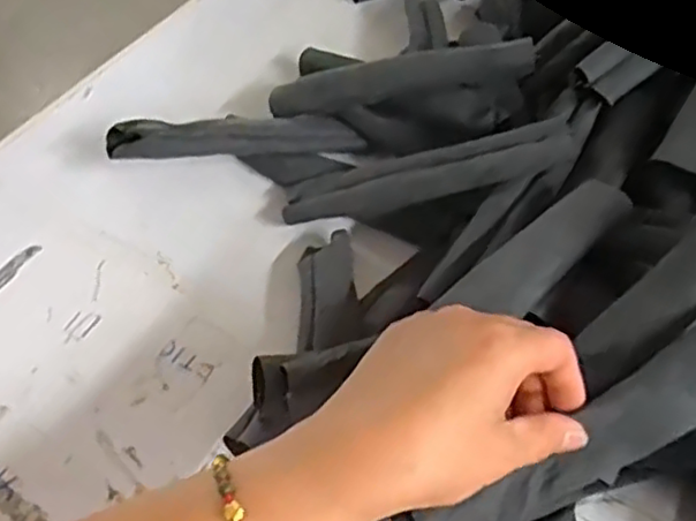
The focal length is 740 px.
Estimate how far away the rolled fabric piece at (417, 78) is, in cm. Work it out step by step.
Edge pixels: (269, 101), (535, 53)
Real span ≈ 18.7 cm
Span in the image = √((535 - 269)² + (101 - 53)²) = 270 px
Depth = focal length · real span / span in the image = 740 · 18.7 / 270 = 51.3 cm
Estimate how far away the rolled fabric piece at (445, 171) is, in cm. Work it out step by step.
Edge pixels: (283, 214), (571, 138)
Real span ≈ 18.9 cm
Span in the image = √((571 - 283)² + (214 - 138)²) = 298 px
Depth = focal length · real span / span in the image = 740 · 18.9 / 298 = 46.9 cm
